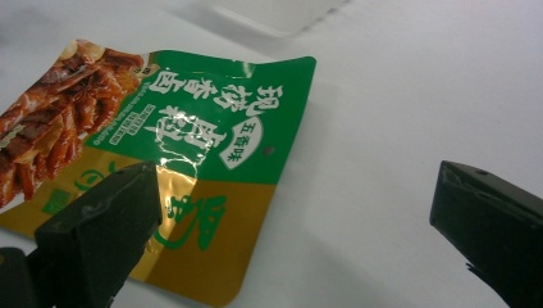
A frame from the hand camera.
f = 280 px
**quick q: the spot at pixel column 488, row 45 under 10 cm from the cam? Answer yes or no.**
No.

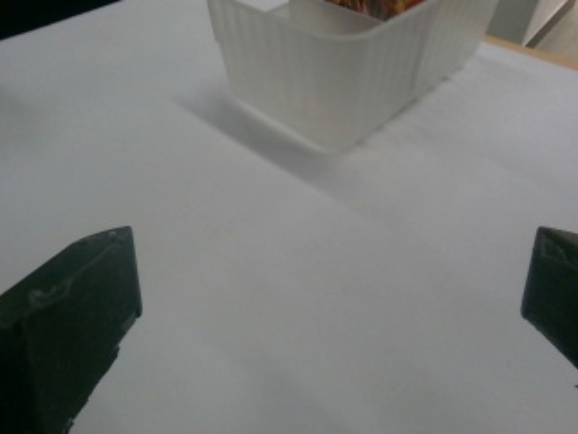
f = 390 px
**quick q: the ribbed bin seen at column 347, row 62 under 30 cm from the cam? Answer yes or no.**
Yes.

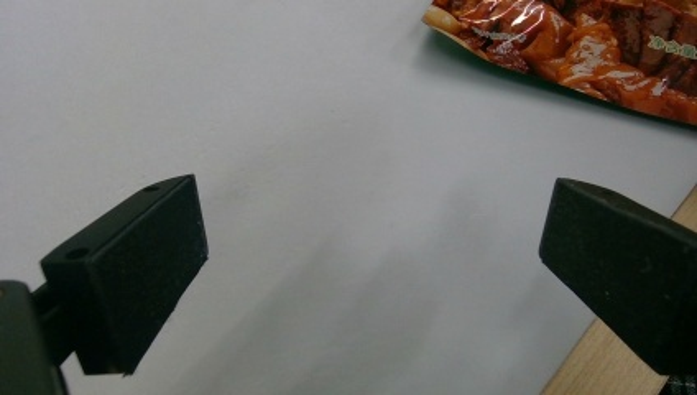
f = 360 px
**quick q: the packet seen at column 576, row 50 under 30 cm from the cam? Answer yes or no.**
Yes.

